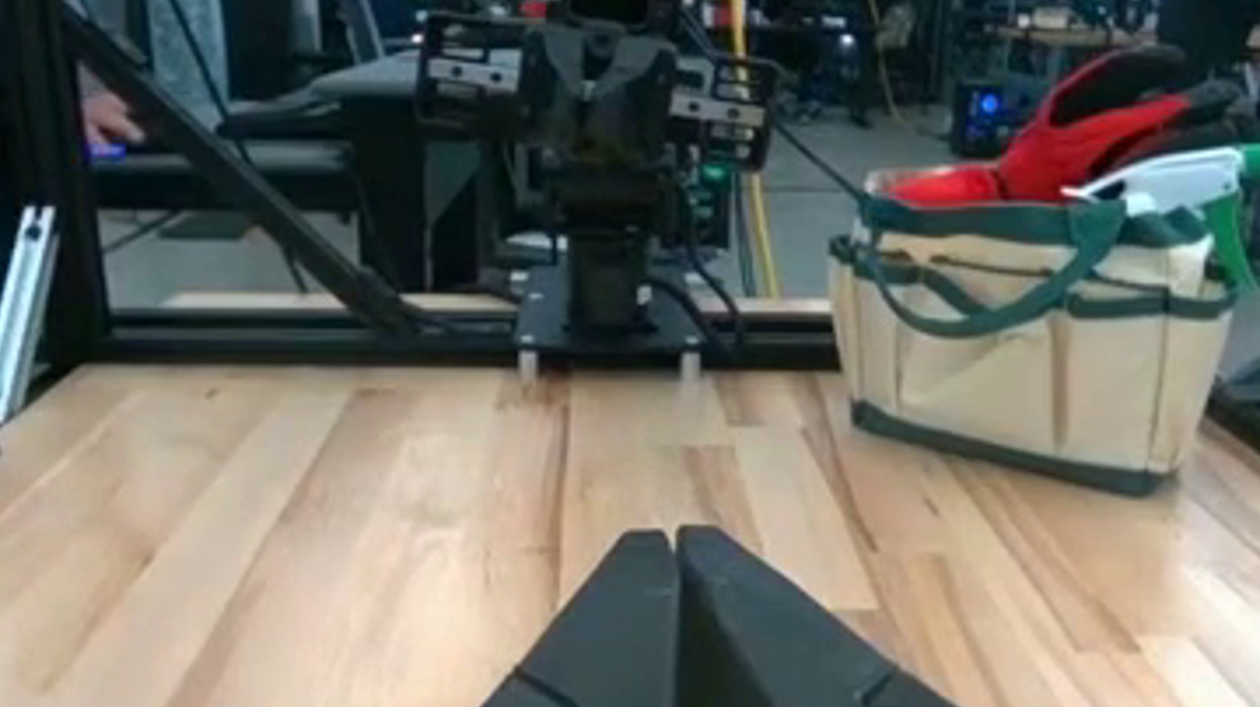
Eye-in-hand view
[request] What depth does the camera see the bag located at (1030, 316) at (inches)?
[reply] About 22.0 inches
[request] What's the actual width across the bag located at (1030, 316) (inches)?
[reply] About 5.3 inches
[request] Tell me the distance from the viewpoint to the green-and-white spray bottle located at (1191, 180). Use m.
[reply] About 0.555 meters
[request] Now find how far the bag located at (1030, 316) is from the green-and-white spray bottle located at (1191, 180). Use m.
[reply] About 0.104 meters
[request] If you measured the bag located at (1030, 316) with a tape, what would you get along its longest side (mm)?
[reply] About 195 millimeters
